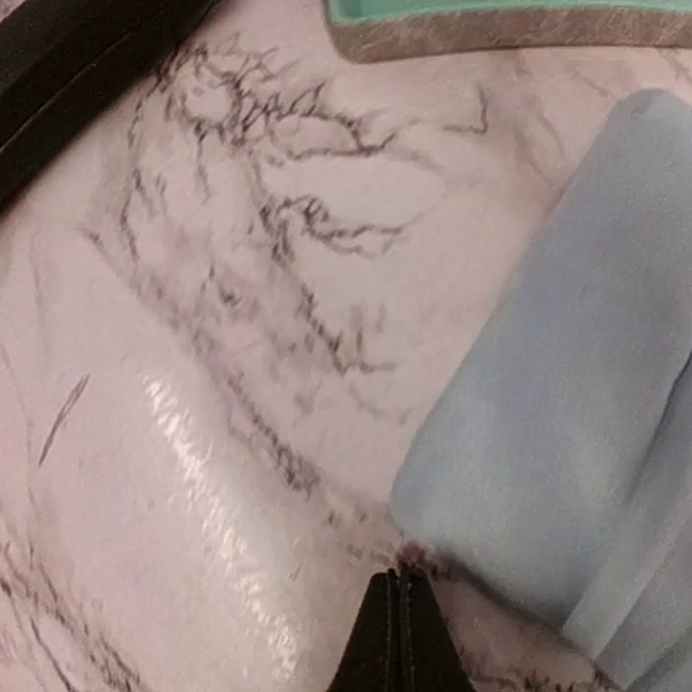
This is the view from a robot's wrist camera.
> Along the approach vector, what's the offset from the TCP to the pale blue fabric cloth near (638, 458)? (Unit: inches) Tell me briefly.
0.6 inches.
> how much do we shift the wrist sideways to center the fingers on the pale blue fabric cloth near (638, 458)
(Unit: inches) Tell me briefly.
Approximately 2.1 inches to the right.
> Gripper-frame vertical error to the pale blue fabric cloth near (638, 458)? (Unit: inches) Tell me briefly.
Should be 0.8 inches up.
